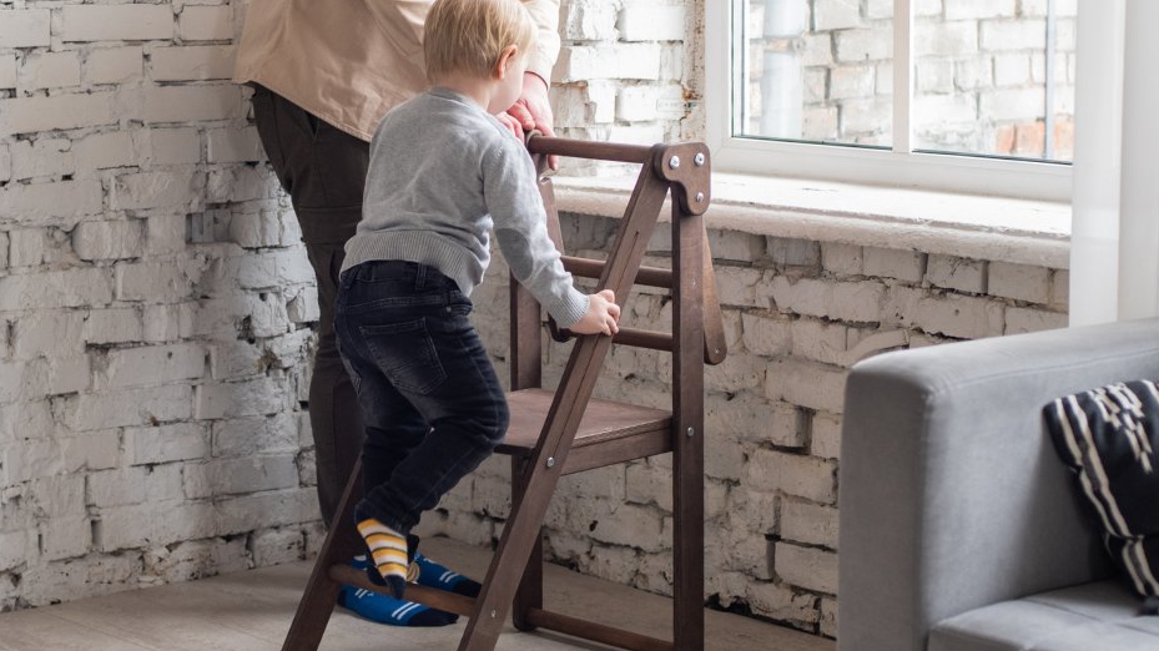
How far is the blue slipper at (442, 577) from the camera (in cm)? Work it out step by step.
Edge pixels: (413, 563), (478, 596)
Actual span parallel to the image plane ≈ 12.6 cm
Span in pixels = √((478 - 413)² + (596 - 563)²) = 73 px
Focal length ≈ 1980 px
Distance from the camera = focal length × actual span / span in pixels = 1980 × 12.6 / 73 = 341.8 cm
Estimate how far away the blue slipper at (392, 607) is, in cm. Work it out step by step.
Edge pixels: (352, 560), (451, 625)
Actual span parallel to the image plane ≈ 20.7 cm
Span in pixels = √((451 - 352)² + (625 - 560)²) = 118 px
Distance from the camera = focal length × actual span / span in pixels = 1980 × 20.7 / 118 = 347.3 cm
